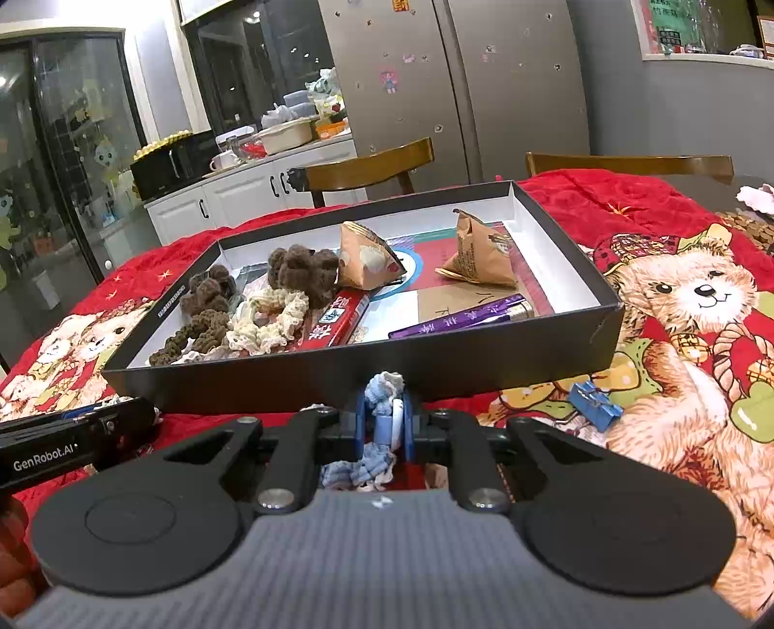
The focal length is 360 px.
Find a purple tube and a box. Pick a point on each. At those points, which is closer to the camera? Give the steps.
Purple tube: pixel (477, 315), depth ≈ 19.5 cm
Box: pixel (571, 341), depth ≈ 15.0 cm
Depths: 15.0 < 19.5
Closer: box
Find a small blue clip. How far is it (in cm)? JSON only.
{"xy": [587, 398], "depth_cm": 14.3}
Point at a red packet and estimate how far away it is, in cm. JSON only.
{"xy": [337, 324], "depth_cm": 22.2}
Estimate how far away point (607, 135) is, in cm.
107.7
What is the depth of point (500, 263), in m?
0.224
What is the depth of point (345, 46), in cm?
104.1
